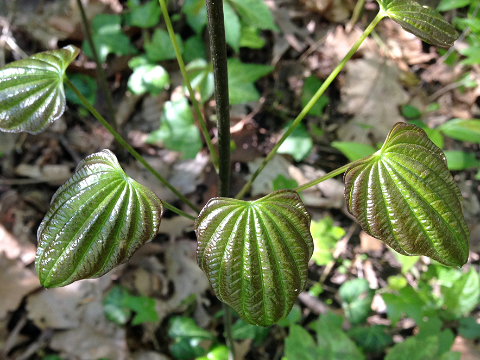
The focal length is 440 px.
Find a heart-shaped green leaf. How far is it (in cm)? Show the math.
Pixel: (409, 197)
Endpoints: (376, 152), (458, 265)
Size in the image = √((458 - 376)² + (265 - 152)²) = 140 px
Real size ≈ 5.7 cm
Distance = focal length · real size / size in the image = 440 · 5.7 / 140 = 17.9 cm
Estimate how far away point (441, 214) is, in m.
0.178
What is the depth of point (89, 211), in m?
0.190
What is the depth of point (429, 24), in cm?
21.1
